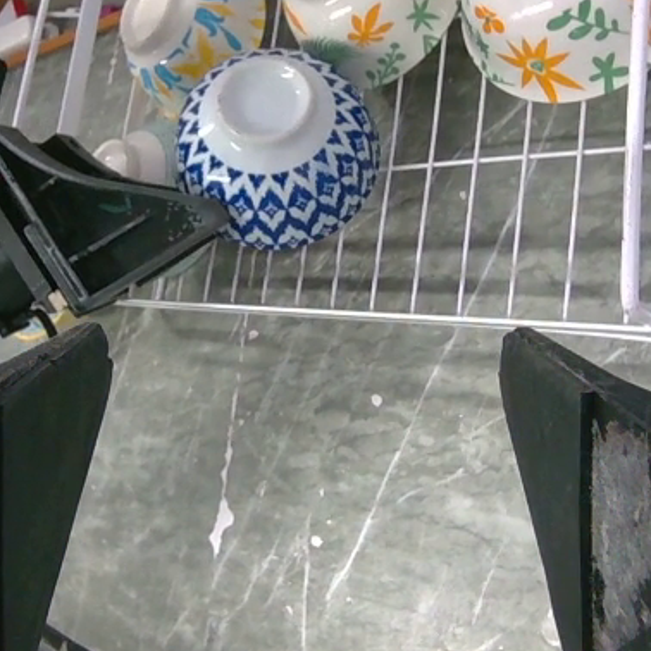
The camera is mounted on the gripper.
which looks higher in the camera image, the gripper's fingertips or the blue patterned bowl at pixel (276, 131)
The blue patterned bowl at pixel (276, 131)

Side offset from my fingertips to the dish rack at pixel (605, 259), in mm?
Right 141 millimetres

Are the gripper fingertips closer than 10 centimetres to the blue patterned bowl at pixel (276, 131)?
No

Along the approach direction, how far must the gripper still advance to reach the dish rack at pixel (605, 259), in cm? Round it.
13 centimetres

